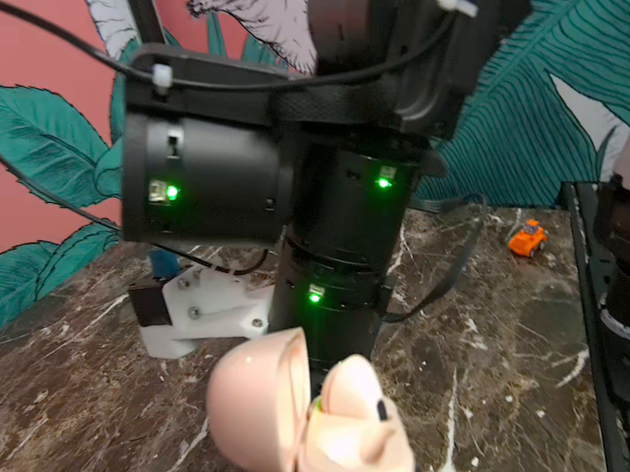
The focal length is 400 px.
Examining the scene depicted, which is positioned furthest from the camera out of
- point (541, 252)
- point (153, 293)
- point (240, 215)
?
point (541, 252)

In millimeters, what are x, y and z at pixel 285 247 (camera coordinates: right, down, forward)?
(-13, 5, 198)

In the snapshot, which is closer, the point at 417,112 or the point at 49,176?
the point at 417,112

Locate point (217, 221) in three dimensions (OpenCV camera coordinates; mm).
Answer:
(-35, -5, 153)

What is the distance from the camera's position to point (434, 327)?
1.389ft

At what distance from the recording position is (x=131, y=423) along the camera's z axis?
400mm

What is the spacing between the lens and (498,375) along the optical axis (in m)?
0.358

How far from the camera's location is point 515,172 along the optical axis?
25.46 inches

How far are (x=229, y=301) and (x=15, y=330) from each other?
482 millimetres

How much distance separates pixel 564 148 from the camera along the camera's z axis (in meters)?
0.599

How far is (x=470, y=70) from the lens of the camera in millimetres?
141

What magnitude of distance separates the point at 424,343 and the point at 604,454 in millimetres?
174

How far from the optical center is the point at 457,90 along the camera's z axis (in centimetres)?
14.2

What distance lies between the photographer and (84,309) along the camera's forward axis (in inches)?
22.61

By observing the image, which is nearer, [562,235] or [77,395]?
[77,395]

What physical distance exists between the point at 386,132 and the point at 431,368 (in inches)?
11.23

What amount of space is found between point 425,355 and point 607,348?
16.8cm

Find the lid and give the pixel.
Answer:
(254, 401)
